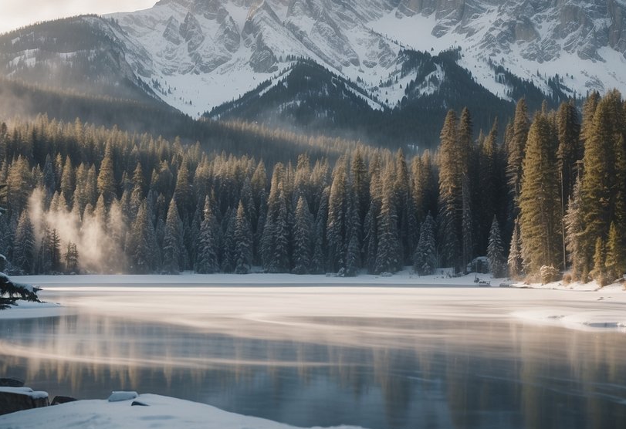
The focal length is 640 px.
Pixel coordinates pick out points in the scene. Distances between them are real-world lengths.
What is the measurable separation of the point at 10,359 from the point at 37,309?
20.4 meters

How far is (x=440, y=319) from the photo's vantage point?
3493 centimetres

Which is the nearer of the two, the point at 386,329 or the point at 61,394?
the point at 61,394

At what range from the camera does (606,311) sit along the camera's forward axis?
120ft

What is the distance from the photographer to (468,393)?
16880mm

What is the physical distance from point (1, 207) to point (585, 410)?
1535 cm

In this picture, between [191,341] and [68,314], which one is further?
[68,314]

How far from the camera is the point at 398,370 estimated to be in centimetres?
1976

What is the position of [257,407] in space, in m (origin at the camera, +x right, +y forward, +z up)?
(-1.28, 14.78, -4.35)

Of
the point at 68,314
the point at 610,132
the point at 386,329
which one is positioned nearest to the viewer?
the point at 386,329

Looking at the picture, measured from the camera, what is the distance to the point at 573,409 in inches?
612

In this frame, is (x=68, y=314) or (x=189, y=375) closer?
(x=189, y=375)

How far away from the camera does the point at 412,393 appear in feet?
54.3

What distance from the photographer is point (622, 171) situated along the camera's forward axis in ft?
195

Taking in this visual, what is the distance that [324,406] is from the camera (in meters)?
15.0

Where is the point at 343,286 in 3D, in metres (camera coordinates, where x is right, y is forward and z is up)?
(3.13, 69.67, -7.67)

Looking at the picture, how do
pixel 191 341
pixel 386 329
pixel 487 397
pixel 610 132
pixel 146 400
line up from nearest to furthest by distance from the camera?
pixel 146 400 → pixel 487 397 → pixel 191 341 → pixel 386 329 → pixel 610 132

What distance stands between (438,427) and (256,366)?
25.9 ft

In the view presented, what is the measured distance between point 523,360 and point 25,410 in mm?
15789

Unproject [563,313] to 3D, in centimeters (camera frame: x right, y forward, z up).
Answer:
(1352, 3624, -533)

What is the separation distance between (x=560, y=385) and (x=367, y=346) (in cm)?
798

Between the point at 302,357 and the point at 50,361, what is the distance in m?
8.25

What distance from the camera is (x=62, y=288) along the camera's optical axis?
6622cm
